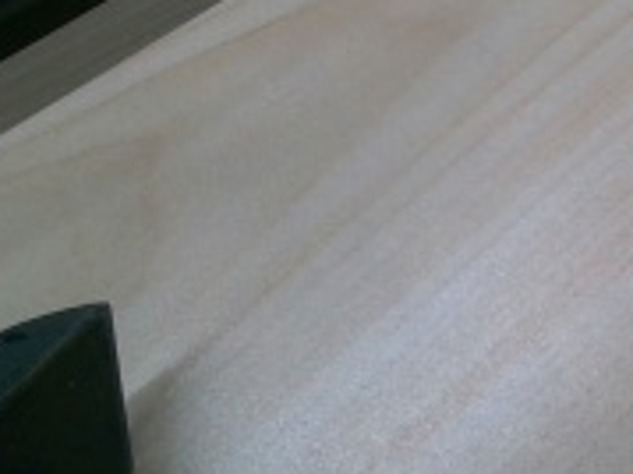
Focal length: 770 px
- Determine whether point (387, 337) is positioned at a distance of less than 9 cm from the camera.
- No
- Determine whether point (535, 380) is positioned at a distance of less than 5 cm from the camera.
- No
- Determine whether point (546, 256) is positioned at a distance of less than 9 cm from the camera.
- No
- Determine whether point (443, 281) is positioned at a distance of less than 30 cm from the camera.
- Yes
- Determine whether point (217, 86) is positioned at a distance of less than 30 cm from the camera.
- Yes
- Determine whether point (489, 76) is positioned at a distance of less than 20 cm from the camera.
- Yes
